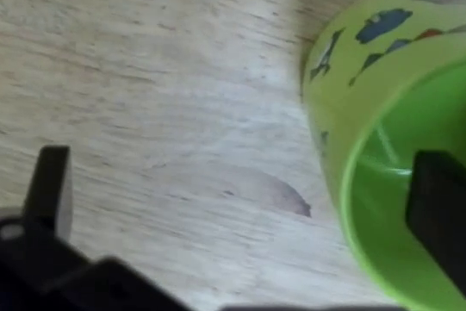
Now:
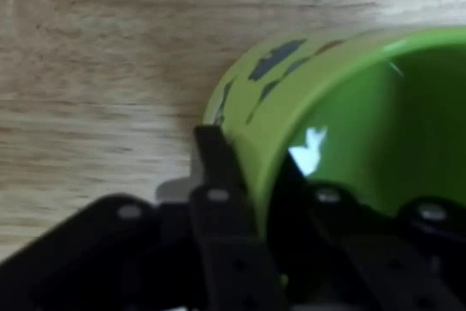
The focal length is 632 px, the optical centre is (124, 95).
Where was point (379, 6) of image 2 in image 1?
[153, 83]
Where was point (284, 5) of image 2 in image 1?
[73, 62]
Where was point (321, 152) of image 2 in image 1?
hidden
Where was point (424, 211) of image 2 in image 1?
on the gripper
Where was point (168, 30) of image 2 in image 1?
out of view
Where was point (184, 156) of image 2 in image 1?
out of view
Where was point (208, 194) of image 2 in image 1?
on the gripper
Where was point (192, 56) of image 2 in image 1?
out of view
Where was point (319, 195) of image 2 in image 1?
on the gripper
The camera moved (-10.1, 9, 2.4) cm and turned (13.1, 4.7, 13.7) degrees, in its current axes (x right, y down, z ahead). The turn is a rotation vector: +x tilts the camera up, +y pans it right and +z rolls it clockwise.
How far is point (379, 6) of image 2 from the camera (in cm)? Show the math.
Same point in image 1: (153, 83)
Lens distortion: small
Corrected for the turn = (153, 83) rotated by (-13.1, -4.7, -13.7) degrees = (115, 228)
Disparity in x = 115 - 379 = -264 px
Pixels from centre = 115 - 124 = -9 px
Depth = (focal length * move right - pixels from centre * move ahead) / disparity = (632 * (-10.1) - (-9) * 2.4) / (-264) = (-6383.2 - (-21.6)) / (-264) = -6361.6 / (-264) = 24.1 cm
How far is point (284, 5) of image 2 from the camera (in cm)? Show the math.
Same point in image 1: (73, 62)
Lens distortion: small
Corrected for the turn = (73, 62) rotated by (-13.1, -4.7, -13.7) degrees = (30, 227)
Disparity in x = 30 - 284 = -254 px
Pixels from centre = 30 - 124 = -94 px
Depth = (focal length * move right - pixels from centre * move ahead) / disparity = (632 * (-10.1) - (-94) * 2.4) / (-254) = (-6383.2 - (-225.6)) / (-254) = -6157.6 / (-254) = 24.2 cm
